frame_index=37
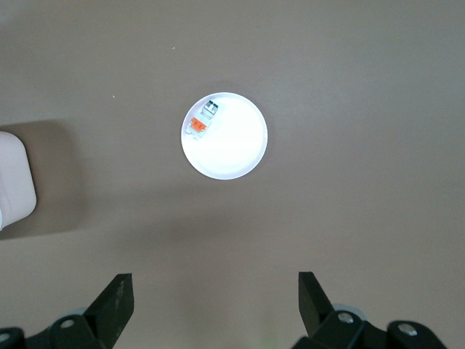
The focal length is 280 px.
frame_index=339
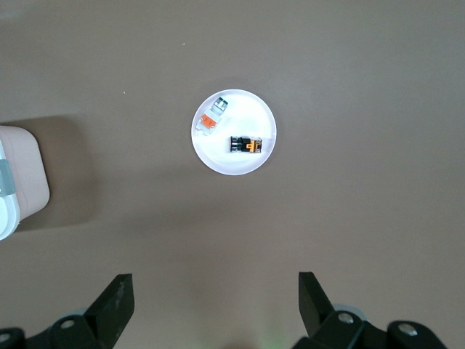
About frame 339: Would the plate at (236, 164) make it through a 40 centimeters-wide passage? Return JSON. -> {"result": true}
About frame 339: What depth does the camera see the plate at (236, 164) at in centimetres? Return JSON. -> {"result_cm": 63.5}
